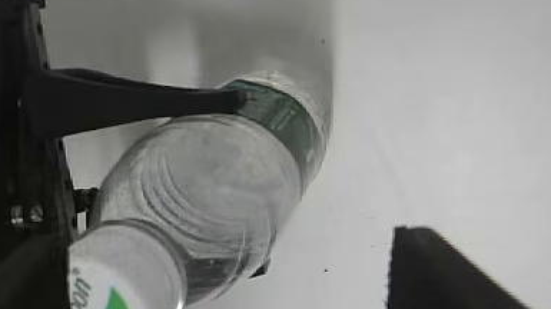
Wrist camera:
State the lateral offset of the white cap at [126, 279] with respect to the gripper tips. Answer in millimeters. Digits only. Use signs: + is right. -23
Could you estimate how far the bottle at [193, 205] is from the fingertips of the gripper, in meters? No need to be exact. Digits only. 0.08
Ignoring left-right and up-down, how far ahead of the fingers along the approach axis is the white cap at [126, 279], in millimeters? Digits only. 36
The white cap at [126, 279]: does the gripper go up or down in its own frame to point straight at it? down
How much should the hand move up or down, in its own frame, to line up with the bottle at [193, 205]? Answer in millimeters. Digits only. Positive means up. -29
